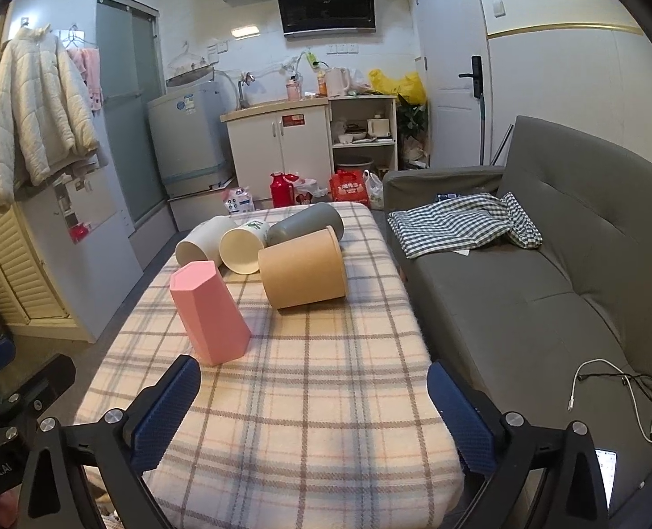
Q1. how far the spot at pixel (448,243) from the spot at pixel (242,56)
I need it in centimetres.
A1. 215.3 cm.

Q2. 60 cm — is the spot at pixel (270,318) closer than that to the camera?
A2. Yes.

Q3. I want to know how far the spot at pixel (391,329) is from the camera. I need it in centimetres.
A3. 28.4 cm.

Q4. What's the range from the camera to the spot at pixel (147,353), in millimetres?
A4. 271 mm.

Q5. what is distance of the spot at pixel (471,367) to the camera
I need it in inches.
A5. 18.2 in.

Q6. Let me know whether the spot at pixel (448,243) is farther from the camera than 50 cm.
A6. Yes.

